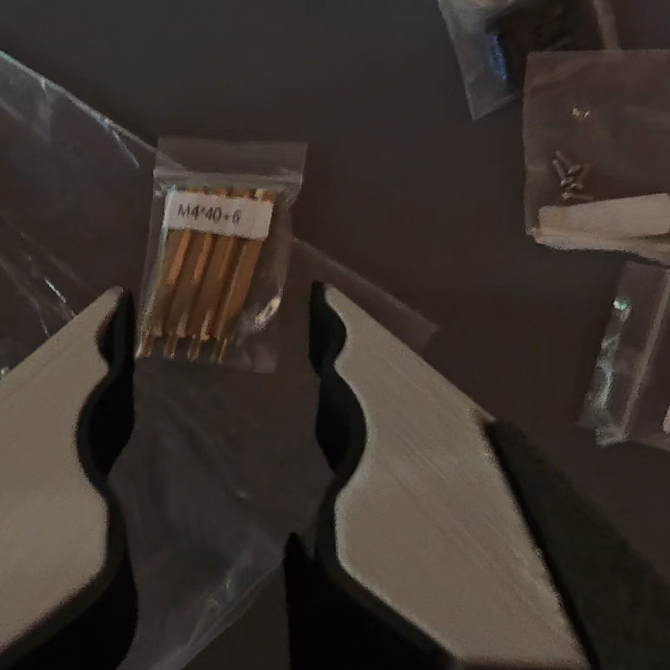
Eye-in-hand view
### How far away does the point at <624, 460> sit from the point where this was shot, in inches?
Approx. 6.4 in

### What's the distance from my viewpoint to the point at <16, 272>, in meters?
Approx. 0.164 m

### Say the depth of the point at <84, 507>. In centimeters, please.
Approx. 7.4 cm

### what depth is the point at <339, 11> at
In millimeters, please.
Approx. 179 mm

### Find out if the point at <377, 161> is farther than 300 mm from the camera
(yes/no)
No

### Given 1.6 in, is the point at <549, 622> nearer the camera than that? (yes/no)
No

